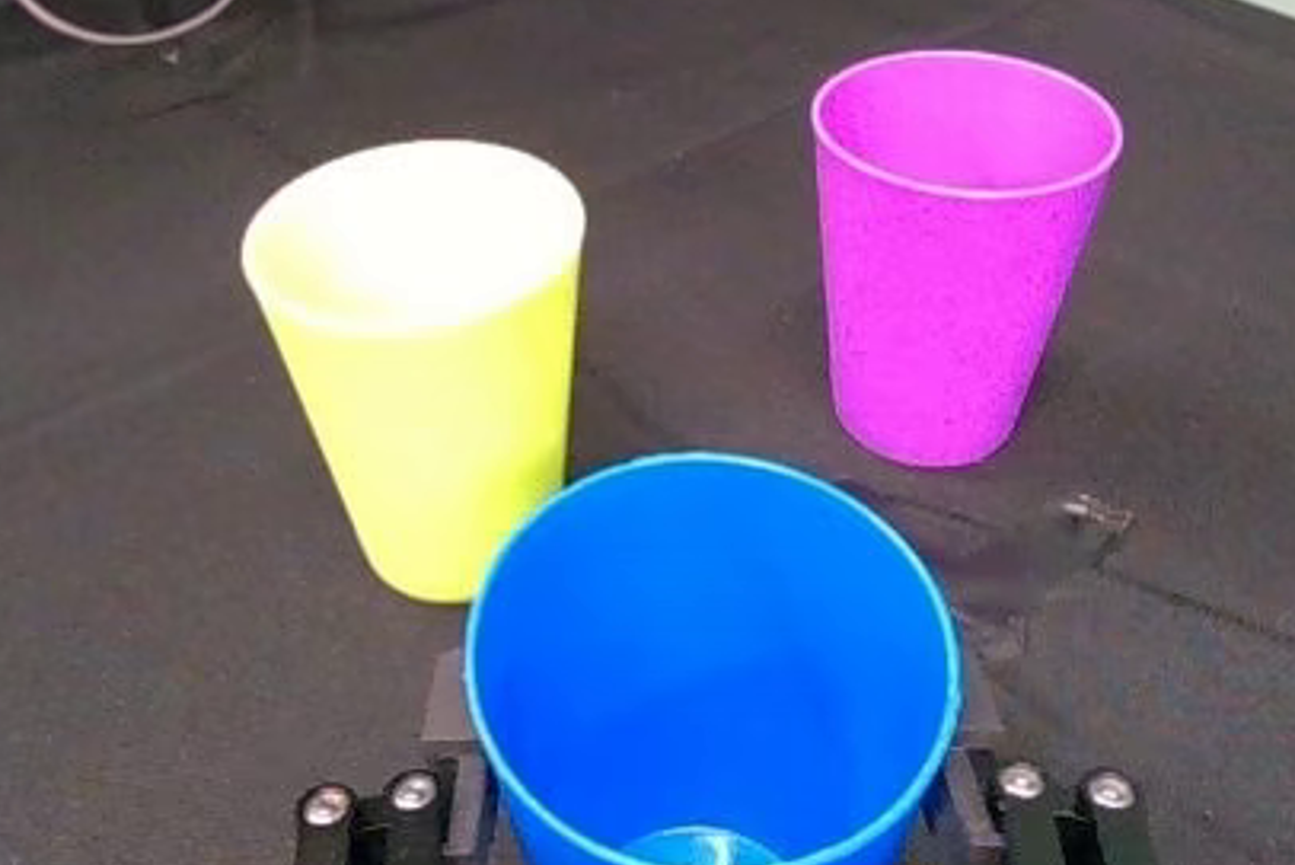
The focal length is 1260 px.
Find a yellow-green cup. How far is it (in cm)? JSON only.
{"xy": [409, 266], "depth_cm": 26.3}
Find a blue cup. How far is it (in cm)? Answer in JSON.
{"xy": [716, 655], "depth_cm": 18.6}
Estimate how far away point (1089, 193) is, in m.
0.246
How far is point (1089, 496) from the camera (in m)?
0.285
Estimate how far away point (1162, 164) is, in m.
0.400
